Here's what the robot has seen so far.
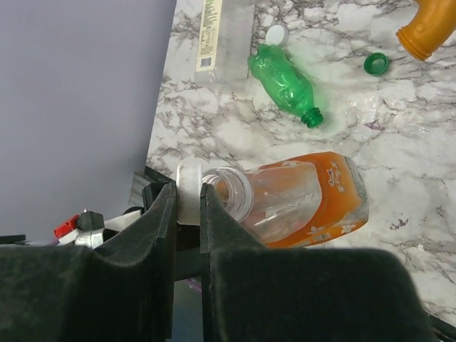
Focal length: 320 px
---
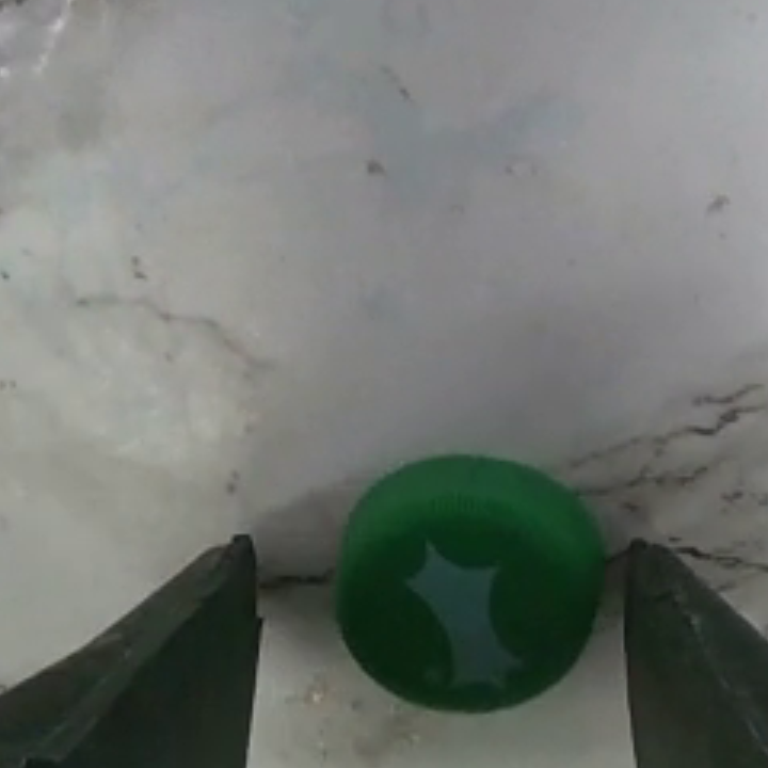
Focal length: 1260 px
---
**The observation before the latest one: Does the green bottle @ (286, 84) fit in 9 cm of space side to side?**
Yep

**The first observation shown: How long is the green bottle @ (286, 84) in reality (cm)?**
Maybe 16 cm.

